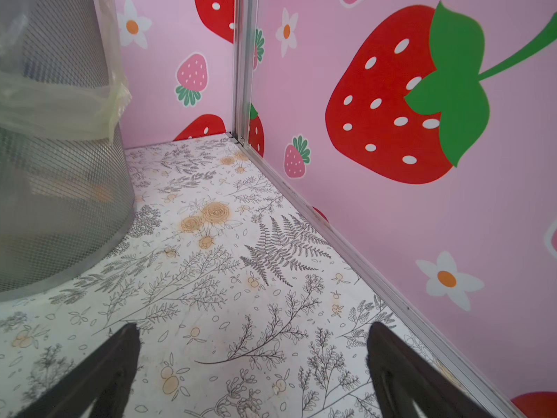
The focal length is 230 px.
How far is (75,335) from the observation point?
0.201 m

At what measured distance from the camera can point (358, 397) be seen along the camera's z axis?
0.708ft

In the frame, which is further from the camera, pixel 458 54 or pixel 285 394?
pixel 458 54

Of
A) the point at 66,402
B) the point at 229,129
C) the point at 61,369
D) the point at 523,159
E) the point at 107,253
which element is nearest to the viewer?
the point at 66,402

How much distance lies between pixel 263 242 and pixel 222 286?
0.271 feet

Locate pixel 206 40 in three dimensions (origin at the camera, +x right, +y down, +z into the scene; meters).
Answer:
(-0.144, -0.311, 0.443)

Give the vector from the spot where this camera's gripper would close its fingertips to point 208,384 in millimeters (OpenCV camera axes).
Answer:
(-51, 92, 103)

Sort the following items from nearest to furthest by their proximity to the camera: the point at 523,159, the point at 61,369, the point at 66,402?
1. the point at 66,402
2. the point at 61,369
3. the point at 523,159

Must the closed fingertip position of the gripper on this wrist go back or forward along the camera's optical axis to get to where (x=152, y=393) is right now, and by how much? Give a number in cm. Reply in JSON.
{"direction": "forward", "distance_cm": 9.0}

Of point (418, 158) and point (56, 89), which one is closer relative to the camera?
point (56, 89)

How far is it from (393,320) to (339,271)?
72 mm

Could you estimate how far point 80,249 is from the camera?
0.228m

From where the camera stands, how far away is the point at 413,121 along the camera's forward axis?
274 mm

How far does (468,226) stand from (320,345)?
18.7 centimetres

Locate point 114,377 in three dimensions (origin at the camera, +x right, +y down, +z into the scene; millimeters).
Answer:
(-57, 54, 76)

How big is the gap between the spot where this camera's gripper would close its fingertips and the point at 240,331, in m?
0.157

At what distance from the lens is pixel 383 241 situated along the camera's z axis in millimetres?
349

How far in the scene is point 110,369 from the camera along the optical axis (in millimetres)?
73

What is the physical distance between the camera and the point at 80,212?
0.215m

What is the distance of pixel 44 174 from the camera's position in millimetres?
171

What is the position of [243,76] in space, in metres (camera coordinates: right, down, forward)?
(-0.078, -0.269, 0.500)

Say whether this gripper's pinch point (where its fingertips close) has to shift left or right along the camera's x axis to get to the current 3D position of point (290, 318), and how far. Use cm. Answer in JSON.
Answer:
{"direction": "right", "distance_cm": 2.1}

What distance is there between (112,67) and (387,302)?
37.9cm

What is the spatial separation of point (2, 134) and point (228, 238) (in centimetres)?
22.9

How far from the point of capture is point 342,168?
37.3 cm

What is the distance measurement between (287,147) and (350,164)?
15.4cm

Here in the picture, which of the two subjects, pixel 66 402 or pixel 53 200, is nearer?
pixel 66 402
